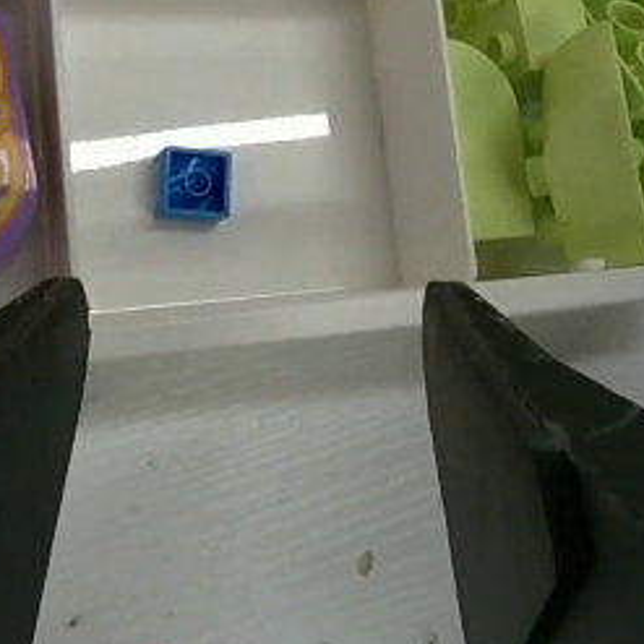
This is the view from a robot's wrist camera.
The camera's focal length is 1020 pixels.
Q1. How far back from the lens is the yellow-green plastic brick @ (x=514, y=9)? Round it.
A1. 25 centimetres.

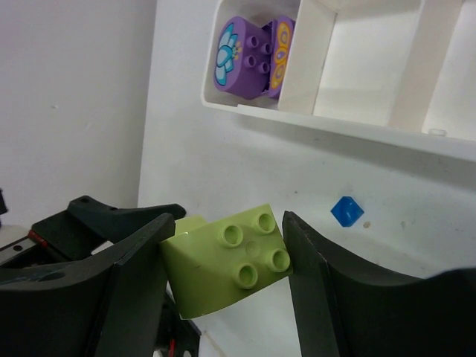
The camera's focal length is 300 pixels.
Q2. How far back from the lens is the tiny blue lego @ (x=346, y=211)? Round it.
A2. 21 centimetres.

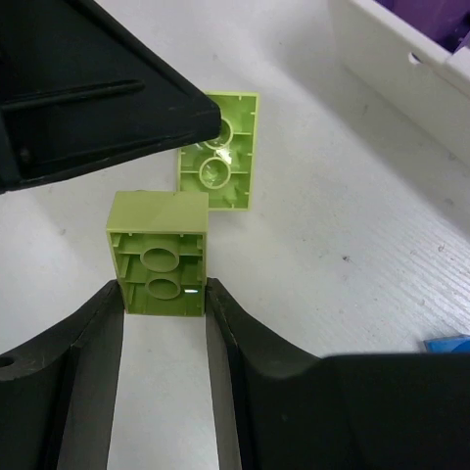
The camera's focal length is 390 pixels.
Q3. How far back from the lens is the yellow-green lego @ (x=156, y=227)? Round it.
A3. 12 centimetres.

